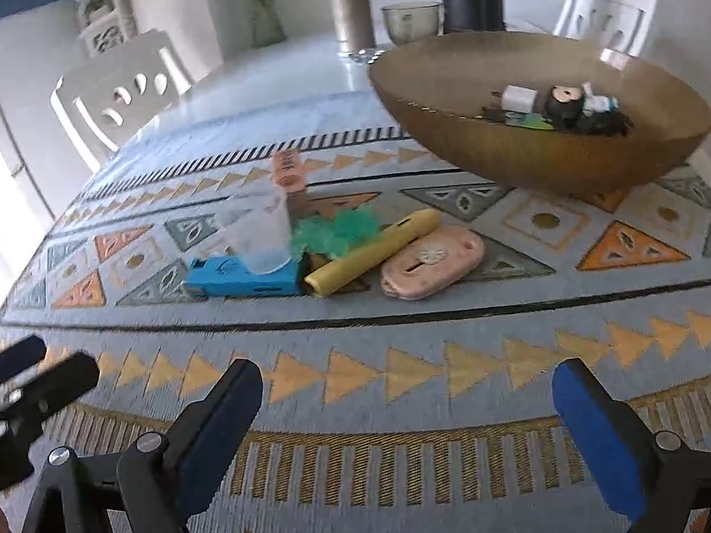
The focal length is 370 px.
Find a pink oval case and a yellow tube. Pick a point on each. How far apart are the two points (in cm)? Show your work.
Pink oval case: at (434, 263), depth ≈ 18.6 cm
Yellow tube: at (374, 251), depth ≈ 18.7 cm
Difference in the image plane ≈ 3.1 cm
Depth difference = 18.7 − 18.6 = 0.1 cm
Total distance = √(difference in the image plane² + depth difference²) = √(3.1² + 0.1²) = 3.1 cm
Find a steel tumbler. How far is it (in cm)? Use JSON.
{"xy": [350, 2], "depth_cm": 50.1}
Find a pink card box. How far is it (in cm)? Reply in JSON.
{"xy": [288, 171], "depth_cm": 21.0}
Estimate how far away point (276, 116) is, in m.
0.385
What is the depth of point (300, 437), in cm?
13.6
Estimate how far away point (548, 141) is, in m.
0.156
